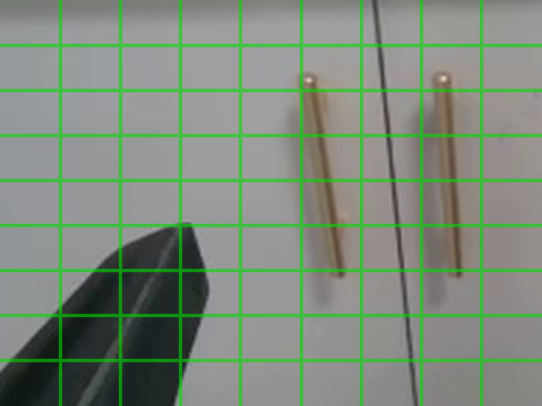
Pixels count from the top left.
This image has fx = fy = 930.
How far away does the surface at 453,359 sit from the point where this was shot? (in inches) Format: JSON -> {"value_in": 27.3}
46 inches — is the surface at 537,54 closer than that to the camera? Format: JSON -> {"value": true}
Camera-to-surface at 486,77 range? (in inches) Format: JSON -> {"value_in": 22.2}
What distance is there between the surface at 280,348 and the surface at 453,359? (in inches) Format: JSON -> {"value_in": 5.2}
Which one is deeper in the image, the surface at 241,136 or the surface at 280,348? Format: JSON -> {"value": "surface at 280,348"}
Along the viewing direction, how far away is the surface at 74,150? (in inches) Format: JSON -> {"value_in": 25.7}
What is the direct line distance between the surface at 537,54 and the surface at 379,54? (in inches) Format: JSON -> {"value_in": 3.8}
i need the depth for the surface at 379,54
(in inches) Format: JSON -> {"value_in": 22.6}
